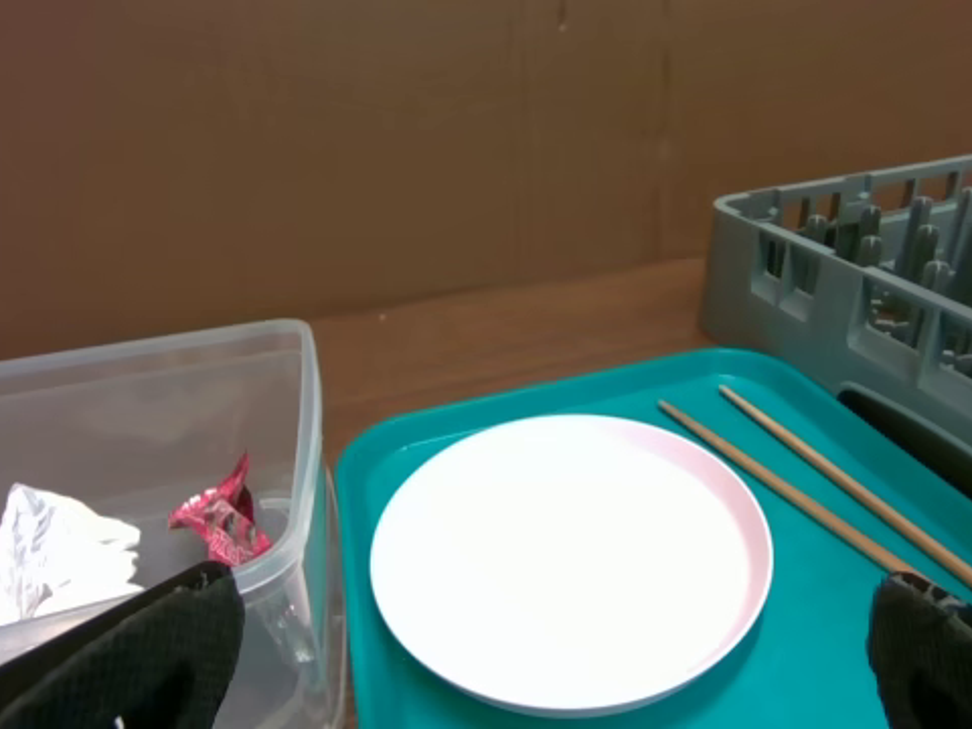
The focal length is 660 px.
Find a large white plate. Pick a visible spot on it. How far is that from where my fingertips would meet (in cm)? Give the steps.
Where the fingertips would meet: at (551, 599), depth ~ 9.5 cm
Large white plate: at (572, 545), depth ~ 32.5 cm
Ahead = object depth - fingertip depth = 32.5 - 9.5 = 23.0 cm
Right of the fingertips ~ 0.8 cm
Down from the fingertips ~ 5.4 cm
Straight-line distance = sqrt(ahead**2 + right**2 + down**2) = sqrt(23.0**2 + 0.8**2 + 5.4**2) = 23.6 cm
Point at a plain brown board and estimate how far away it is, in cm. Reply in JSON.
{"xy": [199, 163], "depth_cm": 50.8}
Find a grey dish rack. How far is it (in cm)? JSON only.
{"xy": [865, 270], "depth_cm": 38.1}
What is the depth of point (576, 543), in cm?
32.5
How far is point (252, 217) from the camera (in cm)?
53.8
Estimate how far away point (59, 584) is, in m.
0.272
